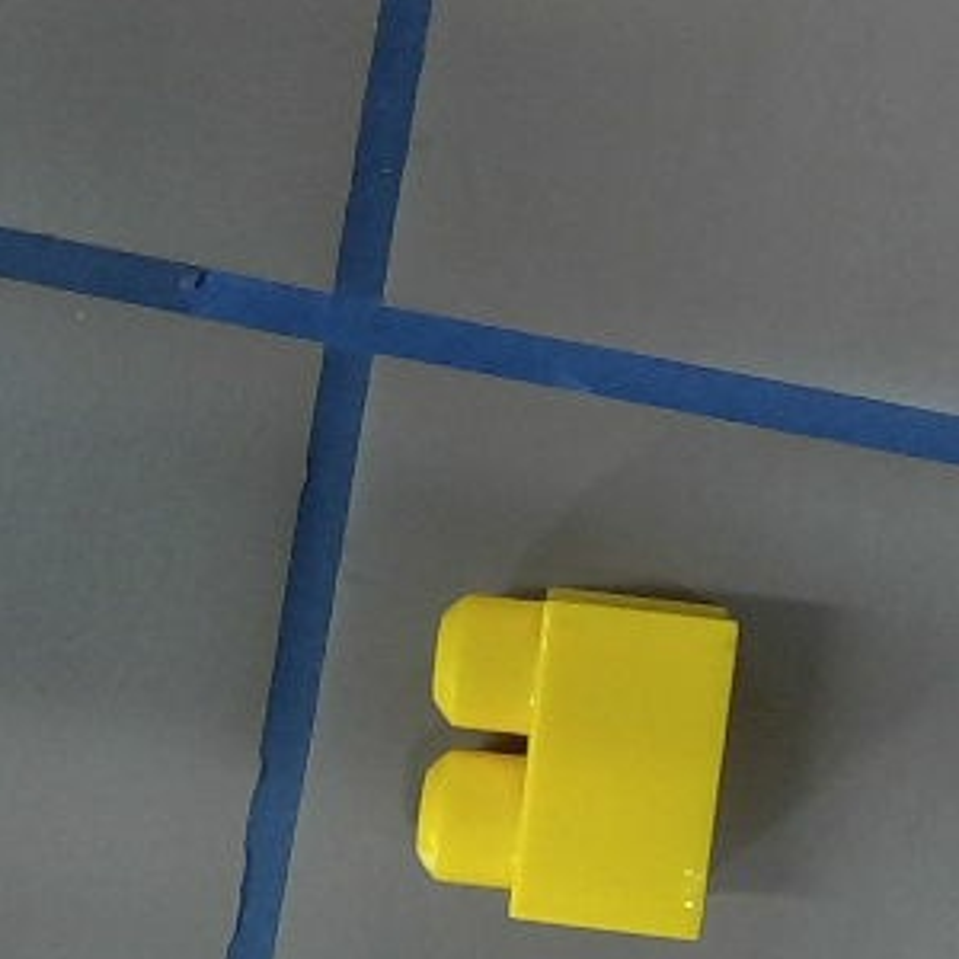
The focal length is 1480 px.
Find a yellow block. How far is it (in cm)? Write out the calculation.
Pixel: (592, 819)
Edge pixels: (554, 921), (592, 594)
Apparent size = √((592 − 554)² + (921 − 594)²) = 329 px
Actual size ≈ 6.3 cm
Distance = focal length × actual size ÷ apparent size = 1480 × 6.3 ÷ 329 = 28.3 cm
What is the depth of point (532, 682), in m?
0.282
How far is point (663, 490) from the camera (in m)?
0.306
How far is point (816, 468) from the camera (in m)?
0.307
